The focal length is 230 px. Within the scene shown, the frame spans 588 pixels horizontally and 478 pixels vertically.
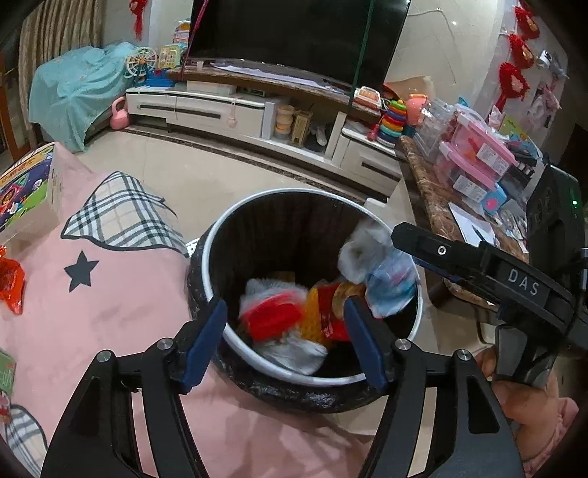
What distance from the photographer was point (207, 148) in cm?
121.0

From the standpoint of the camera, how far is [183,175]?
40.95 inches

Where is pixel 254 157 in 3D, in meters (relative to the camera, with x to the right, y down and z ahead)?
(-0.158, -0.468, 1.198)

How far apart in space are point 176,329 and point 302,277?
211 millimetres

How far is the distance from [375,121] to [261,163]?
64.1 cm

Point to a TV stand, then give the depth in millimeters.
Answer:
(238, 106), 1028 millimeters

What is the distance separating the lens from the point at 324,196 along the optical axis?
0.833 ft

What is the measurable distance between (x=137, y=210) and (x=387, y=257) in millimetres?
269

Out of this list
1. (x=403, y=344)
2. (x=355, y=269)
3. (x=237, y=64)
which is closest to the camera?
(x=403, y=344)

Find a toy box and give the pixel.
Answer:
[22,188]

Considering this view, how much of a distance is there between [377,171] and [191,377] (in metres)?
1.152

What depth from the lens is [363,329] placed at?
8.6 cm

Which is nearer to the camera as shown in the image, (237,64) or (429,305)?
(429,305)

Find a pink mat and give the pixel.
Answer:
(92, 312)

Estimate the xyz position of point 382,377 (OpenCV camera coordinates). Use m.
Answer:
(0.034, 0.046, 0.062)

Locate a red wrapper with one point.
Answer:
(11, 286)

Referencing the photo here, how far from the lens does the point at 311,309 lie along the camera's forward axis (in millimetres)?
219

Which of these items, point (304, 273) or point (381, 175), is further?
point (381, 175)

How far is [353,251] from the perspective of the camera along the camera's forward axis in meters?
0.199

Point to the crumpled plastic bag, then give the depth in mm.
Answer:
(382,268), 186 mm

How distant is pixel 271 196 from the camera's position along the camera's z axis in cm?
23.7

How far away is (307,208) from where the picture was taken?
10.40 inches
